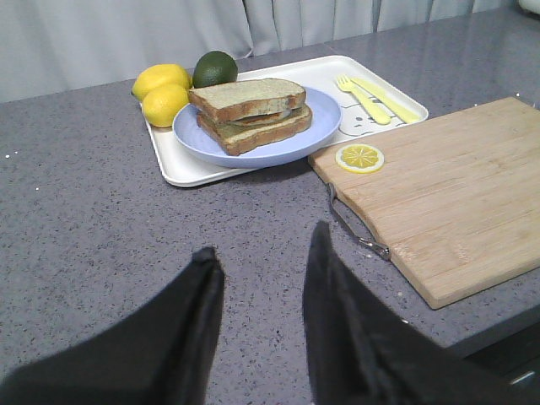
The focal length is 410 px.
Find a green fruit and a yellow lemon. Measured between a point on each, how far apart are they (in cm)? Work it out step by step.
Green fruit: at (216, 67), depth ≈ 62.8 cm
Yellow lemon: at (158, 75), depth ≈ 61.1 cm
Offset in the image plane ≈ 8.5 cm
Depth offset = 62.8 - 61.1 = 1.7 cm
Straight-line distance = √(offset in the image plane² + depth offset²) = √(8.5² + 1.7²) = 8.7 cm
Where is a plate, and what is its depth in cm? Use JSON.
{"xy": [207, 143], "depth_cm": 54.7}
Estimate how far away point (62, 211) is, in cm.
47.1
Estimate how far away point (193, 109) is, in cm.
59.1
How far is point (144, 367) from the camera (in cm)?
6.1
